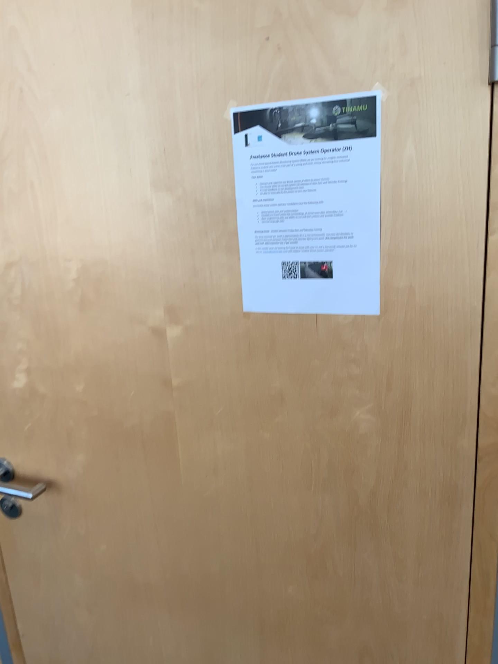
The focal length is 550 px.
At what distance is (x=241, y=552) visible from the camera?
3.24ft

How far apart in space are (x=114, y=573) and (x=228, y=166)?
84cm

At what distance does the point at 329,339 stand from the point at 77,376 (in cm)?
48

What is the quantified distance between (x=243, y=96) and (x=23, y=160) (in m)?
0.41

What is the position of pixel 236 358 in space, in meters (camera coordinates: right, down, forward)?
(-0.02, 0.05, 0.89)

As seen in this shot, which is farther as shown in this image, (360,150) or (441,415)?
(441,415)

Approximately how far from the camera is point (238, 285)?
0.86 metres

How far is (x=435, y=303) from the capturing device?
29.8 inches

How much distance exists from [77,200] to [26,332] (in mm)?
285

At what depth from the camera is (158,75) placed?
817mm

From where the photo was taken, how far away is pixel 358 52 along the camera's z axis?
2.33ft

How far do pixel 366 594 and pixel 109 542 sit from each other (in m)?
0.51

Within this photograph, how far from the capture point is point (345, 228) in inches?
30.5

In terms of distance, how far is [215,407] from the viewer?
93cm

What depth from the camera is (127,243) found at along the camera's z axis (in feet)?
2.99

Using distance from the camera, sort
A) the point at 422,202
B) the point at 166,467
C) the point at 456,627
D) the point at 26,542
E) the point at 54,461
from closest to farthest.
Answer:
1. the point at 422,202
2. the point at 456,627
3. the point at 166,467
4. the point at 54,461
5. the point at 26,542

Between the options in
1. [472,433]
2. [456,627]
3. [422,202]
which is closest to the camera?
[422,202]

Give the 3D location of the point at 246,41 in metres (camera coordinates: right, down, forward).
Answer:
(0.00, -0.39, 0.75)

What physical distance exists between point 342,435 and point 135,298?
0.41 m

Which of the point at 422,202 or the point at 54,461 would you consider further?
the point at 54,461

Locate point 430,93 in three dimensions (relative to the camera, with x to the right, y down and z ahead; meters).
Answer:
(0.23, -0.29, 0.69)

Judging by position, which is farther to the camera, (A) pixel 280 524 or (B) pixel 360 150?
(A) pixel 280 524

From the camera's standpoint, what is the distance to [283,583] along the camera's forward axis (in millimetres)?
973
